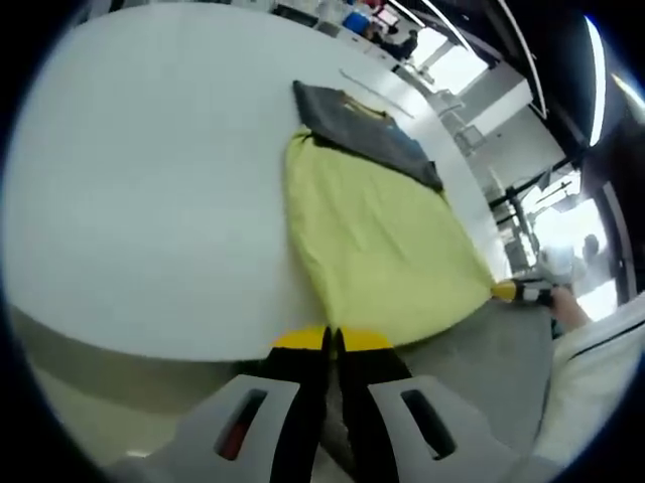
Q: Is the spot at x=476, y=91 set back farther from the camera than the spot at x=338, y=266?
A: yes
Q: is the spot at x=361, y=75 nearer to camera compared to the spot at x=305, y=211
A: no
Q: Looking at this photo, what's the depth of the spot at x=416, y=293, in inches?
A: approximately 8.6 inches
